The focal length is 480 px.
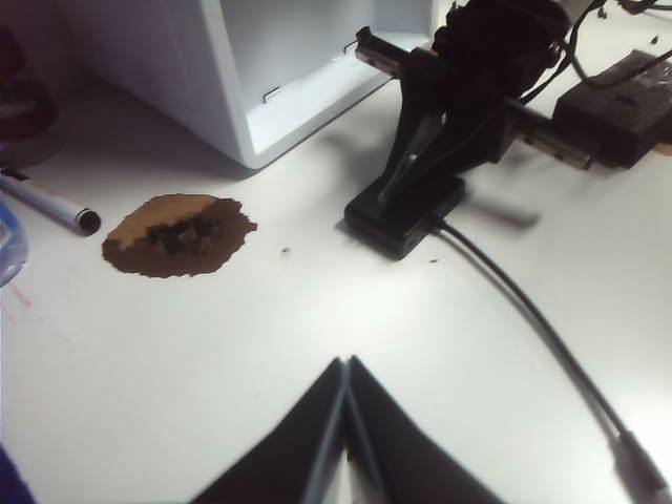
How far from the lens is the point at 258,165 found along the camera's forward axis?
353 mm

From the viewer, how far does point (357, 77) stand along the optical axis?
421 millimetres

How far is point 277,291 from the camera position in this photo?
0.944 ft

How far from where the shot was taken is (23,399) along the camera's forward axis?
10.14 inches

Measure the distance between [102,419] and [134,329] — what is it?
0.053m

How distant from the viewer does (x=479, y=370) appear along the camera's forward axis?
9.65 inches

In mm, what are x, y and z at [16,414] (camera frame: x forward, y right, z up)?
(253, -174, -85)

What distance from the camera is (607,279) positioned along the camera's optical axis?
276 millimetres

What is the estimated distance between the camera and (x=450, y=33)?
0.283 metres

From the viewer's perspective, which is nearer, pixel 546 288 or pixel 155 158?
pixel 546 288

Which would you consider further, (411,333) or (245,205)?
(245,205)

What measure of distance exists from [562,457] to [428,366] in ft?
0.233

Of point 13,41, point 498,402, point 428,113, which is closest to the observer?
point 498,402

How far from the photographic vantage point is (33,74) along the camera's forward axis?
0.375m

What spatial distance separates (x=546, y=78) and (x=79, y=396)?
417mm

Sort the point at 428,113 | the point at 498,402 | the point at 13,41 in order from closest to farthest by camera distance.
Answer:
the point at 498,402, the point at 428,113, the point at 13,41

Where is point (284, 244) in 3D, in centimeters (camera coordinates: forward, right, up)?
(31.1, -4.0, 0.6)

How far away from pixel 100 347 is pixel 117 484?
8.1 cm

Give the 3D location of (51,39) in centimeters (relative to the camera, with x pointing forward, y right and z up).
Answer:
(41.5, -25.5, 18.7)

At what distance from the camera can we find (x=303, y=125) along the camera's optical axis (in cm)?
37.0

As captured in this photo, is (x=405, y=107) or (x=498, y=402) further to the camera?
(x=405, y=107)

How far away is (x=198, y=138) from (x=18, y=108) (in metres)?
0.134

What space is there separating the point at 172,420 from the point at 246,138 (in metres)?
0.191
